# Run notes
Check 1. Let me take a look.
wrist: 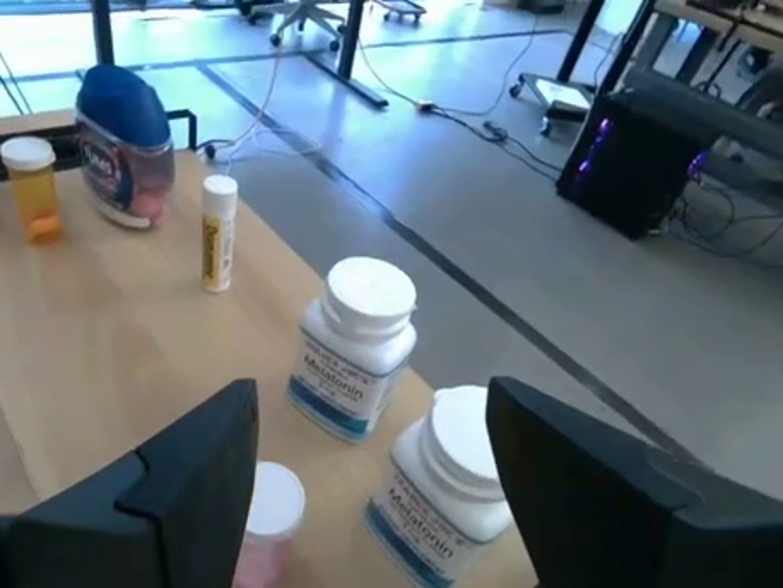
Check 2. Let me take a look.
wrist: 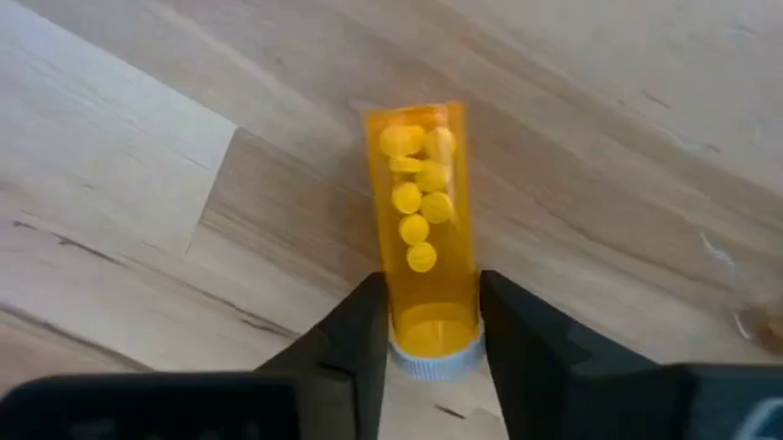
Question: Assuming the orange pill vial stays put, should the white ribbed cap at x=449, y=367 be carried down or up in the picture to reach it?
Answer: up

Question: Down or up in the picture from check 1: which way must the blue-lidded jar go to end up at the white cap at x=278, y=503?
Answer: down

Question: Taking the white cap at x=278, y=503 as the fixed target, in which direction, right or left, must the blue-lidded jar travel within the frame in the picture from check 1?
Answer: right

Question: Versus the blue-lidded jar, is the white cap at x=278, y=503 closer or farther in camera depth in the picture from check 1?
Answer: closer

